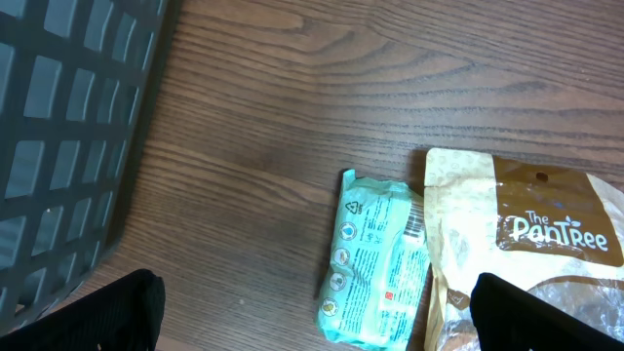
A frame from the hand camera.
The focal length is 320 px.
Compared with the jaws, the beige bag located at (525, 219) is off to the right.
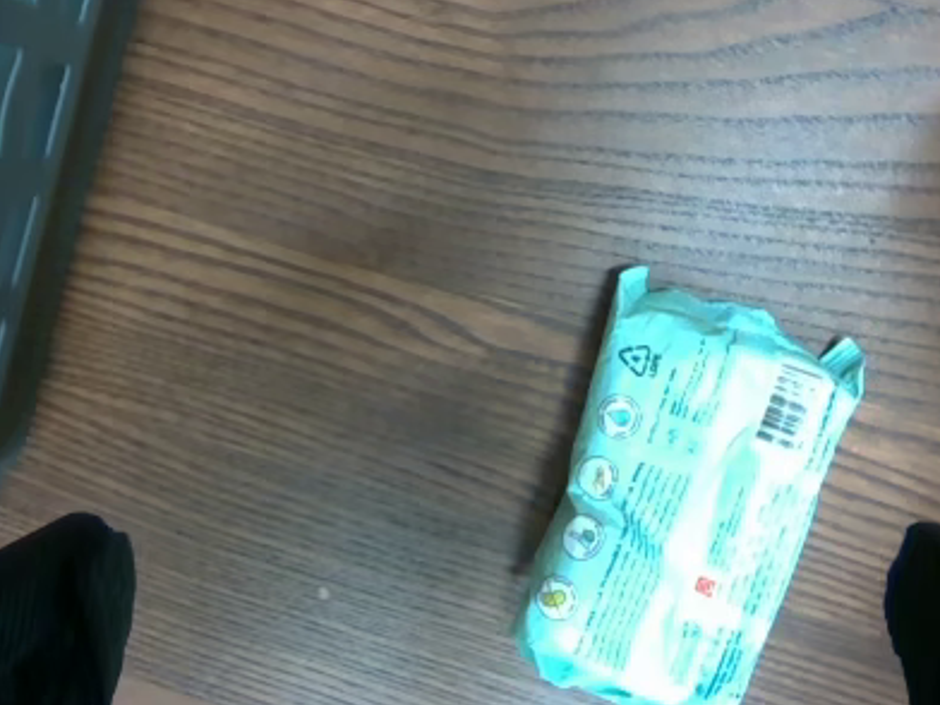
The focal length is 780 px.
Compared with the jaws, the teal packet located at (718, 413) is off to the right.
